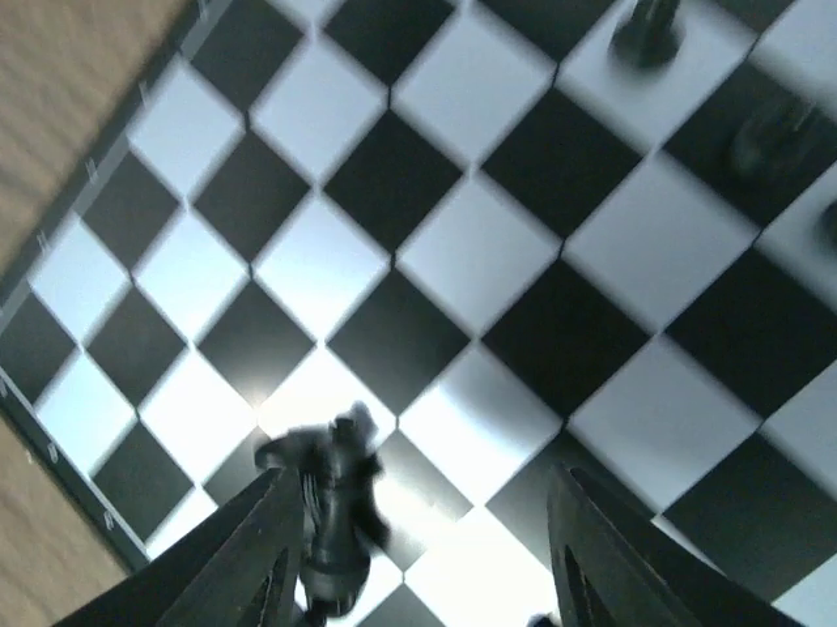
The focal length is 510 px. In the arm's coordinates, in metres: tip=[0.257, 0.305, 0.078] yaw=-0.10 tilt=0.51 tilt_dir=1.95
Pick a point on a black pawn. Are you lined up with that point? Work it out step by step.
Black pawn: at (646, 39)
Where the gripper would land: (465, 442)
Gap right in the picture ≈ 0.043 m
Gap up in the picture ≈ 0.098 m
Picture right, in the arm's axes = (cos(yaw), sin(yaw)) = (cos(-0.10), sin(-0.10)) = (0.995, -0.100)
Picture up, in the arm's axes = (-sin(yaw), cos(yaw)) = (0.100, 0.995)
Move = gap right · picture right + gap up · picture up = 0.043 · (0.995, -0.100) + 0.098 · (0.100, 0.995) = (0.053, 0.093) m
Target = tip + move = (0.257, 0.305) + (0.053, 0.093) = (0.310, 0.398) m
Length of the move = √(0.053² + 0.093²) = 0.107 m
Lined up (within 0.02 m)? 0.107 ≥ 0.02, so no
